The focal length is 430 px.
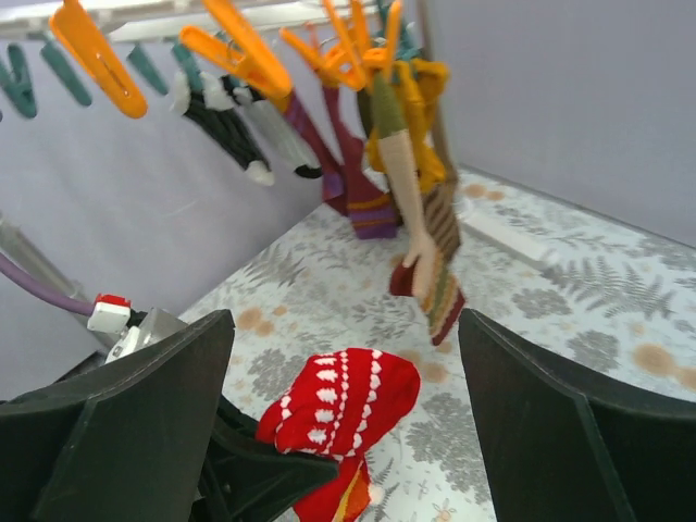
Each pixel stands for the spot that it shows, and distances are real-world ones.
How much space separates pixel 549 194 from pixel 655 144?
190 millimetres

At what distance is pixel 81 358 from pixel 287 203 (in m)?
0.460

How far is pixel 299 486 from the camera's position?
296 mm

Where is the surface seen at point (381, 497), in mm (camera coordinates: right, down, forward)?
(36, 257, 471)

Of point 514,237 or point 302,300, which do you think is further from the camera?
point 302,300

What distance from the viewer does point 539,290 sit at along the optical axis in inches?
23.20

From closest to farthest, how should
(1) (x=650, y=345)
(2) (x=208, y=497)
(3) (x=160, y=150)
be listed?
(2) (x=208, y=497) < (1) (x=650, y=345) < (3) (x=160, y=150)

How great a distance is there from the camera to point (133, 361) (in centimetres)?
9.7

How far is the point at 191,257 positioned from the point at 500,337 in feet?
2.407

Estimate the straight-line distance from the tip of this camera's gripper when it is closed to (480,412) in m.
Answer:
0.053

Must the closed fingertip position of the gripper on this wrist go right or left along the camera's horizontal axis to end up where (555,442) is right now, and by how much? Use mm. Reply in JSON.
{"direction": "right", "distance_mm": 40}

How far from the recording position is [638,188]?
23.35 inches

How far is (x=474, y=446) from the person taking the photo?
0.479 m

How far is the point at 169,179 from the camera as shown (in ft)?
2.255

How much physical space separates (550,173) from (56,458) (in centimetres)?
76.2

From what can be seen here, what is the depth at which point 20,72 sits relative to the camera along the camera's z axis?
354 mm

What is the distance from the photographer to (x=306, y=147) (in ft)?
1.947

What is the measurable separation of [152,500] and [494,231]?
2.105 feet

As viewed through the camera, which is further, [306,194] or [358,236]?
[306,194]

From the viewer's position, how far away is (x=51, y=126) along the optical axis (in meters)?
0.564

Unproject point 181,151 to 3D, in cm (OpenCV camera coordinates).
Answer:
(-26.8, -18.3, 68.0)

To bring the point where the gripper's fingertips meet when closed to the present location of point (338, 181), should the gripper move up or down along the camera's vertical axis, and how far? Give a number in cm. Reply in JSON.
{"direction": "up", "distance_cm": 14.7}

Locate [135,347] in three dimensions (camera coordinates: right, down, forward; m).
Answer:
(-0.111, 0.042, 0.221)

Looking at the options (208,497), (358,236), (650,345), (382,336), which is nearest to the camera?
(208,497)

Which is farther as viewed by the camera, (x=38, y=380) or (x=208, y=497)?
(x=38, y=380)

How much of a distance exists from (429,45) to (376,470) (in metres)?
0.502

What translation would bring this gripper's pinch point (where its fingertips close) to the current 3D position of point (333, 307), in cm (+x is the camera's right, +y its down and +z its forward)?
(-2.2, 4.6, 52.6)
